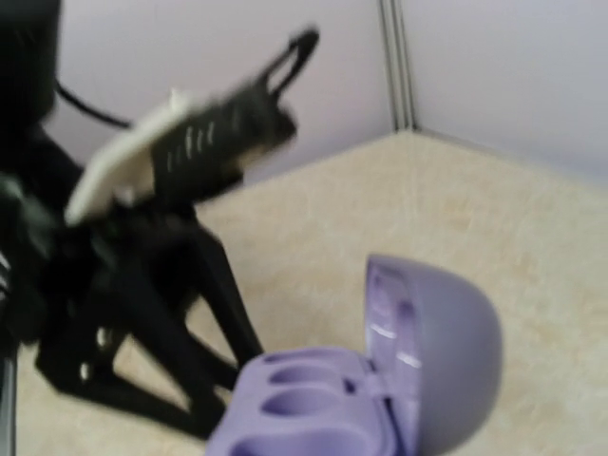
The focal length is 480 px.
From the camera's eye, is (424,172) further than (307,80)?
No

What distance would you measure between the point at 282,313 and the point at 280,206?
25.0 centimetres

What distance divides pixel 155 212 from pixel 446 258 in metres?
0.35

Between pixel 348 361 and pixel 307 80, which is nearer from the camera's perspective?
pixel 348 361

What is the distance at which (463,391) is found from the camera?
0.224 ft

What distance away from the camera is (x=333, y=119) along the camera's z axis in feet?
2.88

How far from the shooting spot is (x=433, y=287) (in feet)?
0.26

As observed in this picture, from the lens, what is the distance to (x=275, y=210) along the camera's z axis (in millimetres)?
683

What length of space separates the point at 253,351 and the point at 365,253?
0.34 metres

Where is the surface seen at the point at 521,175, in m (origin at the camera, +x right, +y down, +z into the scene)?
(0.307, -0.073, 0.634)

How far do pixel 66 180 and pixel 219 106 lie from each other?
0.299ft

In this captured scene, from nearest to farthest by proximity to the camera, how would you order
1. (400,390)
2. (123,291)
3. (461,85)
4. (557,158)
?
(400,390) < (123,291) < (557,158) < (461,85)

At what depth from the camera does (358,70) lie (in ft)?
2.85

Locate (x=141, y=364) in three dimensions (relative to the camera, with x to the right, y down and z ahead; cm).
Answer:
(-14.8, 12.8, 43.4)

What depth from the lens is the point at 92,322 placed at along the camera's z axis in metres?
0.17

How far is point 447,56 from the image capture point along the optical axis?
0.78 meters

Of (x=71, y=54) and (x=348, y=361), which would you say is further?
(x=71, y=54)

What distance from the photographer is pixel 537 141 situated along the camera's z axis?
2.212 ft

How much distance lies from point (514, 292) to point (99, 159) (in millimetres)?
379

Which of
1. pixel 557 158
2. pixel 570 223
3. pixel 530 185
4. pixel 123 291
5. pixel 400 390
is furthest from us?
pixel 557 158

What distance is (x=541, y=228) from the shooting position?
19.96 inches

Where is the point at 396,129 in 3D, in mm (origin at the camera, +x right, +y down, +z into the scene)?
(193, -196, 945)

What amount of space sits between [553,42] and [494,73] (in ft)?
0.41
